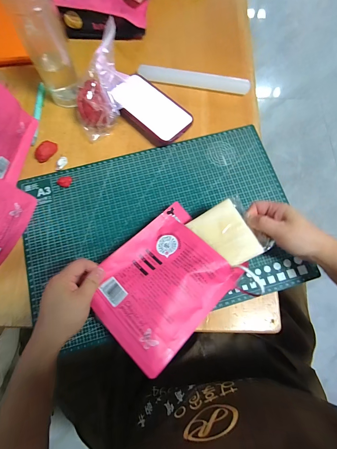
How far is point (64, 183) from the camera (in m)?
0.427
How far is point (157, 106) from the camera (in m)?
0.452
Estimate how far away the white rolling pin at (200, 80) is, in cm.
49.5
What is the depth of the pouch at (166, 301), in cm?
34.3
